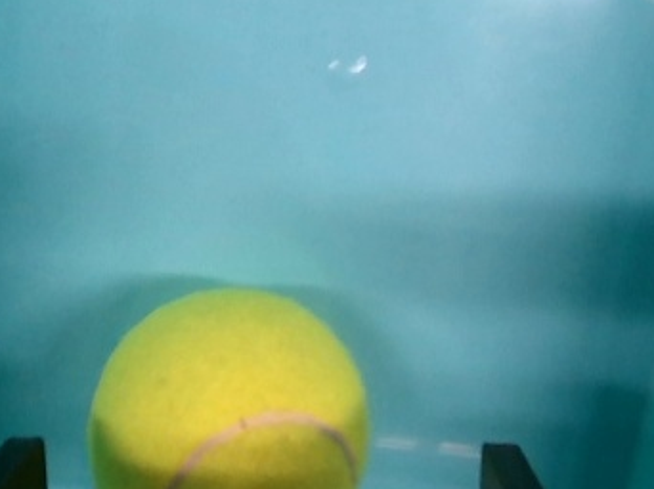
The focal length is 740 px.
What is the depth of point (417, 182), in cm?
20.6
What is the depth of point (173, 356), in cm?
16.7
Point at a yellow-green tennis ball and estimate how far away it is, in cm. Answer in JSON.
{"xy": [230, 415], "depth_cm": 15.5}
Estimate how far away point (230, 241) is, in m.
0.20
